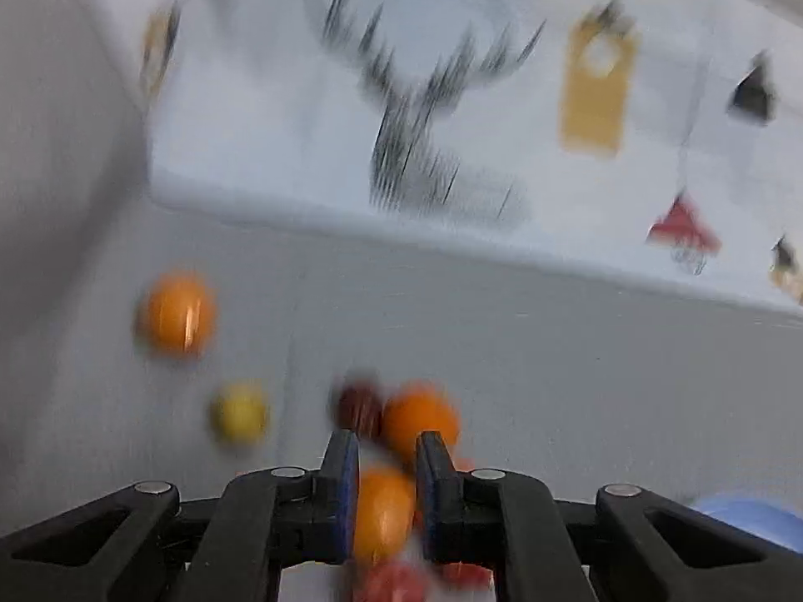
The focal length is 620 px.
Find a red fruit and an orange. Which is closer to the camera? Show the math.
Red fruit: pixel (391, 589), depth ≈ 22.9 cm
Orange: pixel (419, 409), depth ≈ 28.9 cm
Comparison: 22.9 < 28.9
Closer to the camera: red fruit
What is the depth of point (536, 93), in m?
0.482
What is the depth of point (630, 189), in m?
0.497
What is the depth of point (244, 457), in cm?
27.7
